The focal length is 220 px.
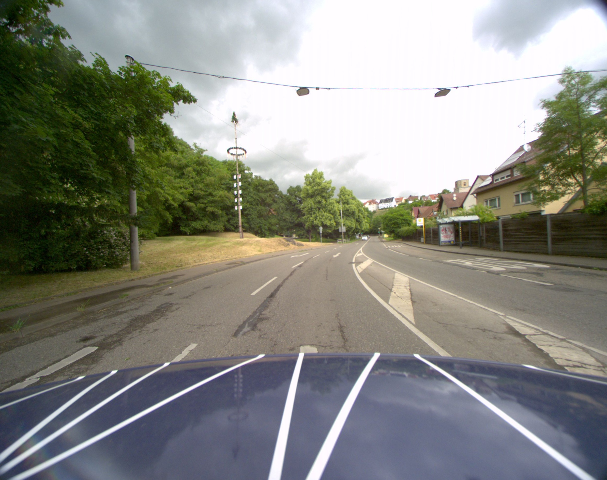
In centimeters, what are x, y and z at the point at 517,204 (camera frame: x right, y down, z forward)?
(2353, -386, 2481)

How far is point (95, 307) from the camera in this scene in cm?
570

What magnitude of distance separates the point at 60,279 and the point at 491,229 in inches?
960

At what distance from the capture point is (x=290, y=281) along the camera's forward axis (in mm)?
8852

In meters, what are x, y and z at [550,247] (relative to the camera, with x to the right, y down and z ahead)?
(12.50, 0.38, 11.44)

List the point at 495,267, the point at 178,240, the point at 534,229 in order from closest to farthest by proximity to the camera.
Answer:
the point at 495,267
the point at 534,229
the point at 178,240

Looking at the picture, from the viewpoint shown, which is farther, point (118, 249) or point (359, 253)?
point (359, 253)

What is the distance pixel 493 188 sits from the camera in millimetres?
27648

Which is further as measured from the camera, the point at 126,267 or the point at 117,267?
the point at 126,267

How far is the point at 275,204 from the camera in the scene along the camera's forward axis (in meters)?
60.3

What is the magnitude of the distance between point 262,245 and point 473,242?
20.7 metres

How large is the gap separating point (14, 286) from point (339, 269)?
12391mm

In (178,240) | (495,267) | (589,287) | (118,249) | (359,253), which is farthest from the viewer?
(178,240)

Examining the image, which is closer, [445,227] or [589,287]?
[589,287]

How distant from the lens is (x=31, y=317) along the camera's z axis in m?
5.06

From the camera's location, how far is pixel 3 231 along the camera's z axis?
19.1 ft

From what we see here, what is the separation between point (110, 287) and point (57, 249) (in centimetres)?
189

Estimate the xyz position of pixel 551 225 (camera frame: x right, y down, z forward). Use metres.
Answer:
(12.47, -0.72, 11.38)

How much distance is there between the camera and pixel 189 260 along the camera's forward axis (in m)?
14.1

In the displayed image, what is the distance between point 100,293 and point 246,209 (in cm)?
4149

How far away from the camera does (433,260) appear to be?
14117mm

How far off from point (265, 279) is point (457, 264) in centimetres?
1001

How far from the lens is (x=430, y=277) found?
28.8 ft
